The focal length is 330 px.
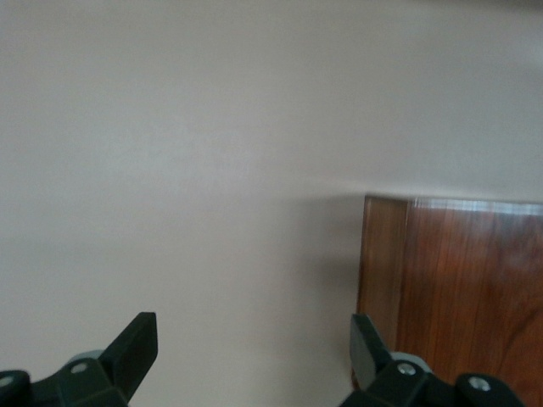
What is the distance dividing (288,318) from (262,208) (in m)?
0.207

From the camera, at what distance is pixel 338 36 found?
0.566 meters

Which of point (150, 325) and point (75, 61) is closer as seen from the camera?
point (150, 325)

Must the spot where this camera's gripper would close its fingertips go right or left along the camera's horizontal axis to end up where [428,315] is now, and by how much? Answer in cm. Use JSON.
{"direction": "right", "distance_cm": 18.7}

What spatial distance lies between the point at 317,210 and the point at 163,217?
0.920ft

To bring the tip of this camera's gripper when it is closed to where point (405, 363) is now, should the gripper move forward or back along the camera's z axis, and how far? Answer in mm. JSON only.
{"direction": "back", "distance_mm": 51}

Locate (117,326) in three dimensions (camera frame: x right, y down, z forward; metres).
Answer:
(-0.296, 0.225, 0.618)

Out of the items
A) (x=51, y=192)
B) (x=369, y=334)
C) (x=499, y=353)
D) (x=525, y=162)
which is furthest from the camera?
(x=51, y=192)

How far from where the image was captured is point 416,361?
12.8 centimetres

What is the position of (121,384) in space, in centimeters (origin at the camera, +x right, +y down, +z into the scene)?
(-5.6, 6.5, 11.9)

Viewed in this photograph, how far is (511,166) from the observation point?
0.563 m

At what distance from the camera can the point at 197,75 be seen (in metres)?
0.582

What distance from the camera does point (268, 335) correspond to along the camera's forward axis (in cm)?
60.4

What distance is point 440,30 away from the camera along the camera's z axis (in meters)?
0.556

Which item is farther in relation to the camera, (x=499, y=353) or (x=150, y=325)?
(x=499, y=353)

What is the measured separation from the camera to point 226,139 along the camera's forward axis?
58.6 cm

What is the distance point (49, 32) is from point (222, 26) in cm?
31.7

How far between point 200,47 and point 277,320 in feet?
1.667

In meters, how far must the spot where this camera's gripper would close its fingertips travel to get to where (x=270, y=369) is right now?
0.504

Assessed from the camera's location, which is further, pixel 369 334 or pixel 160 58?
pixel 160 58

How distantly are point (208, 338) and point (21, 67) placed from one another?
1.986 ft

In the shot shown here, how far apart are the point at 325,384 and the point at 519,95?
0.614 metres

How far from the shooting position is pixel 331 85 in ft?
1.874

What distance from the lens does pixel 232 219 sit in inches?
23.38

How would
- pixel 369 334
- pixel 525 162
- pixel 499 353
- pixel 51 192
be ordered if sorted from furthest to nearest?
pixel 51 192 → pixel 525 162 → pixel 499 353 → pixel 369 334

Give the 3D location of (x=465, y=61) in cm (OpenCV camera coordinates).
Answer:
(32.7, -24.9, 55.7)

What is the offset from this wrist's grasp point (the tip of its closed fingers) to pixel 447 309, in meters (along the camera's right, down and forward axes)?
(0.208, 0.054, 0.208)
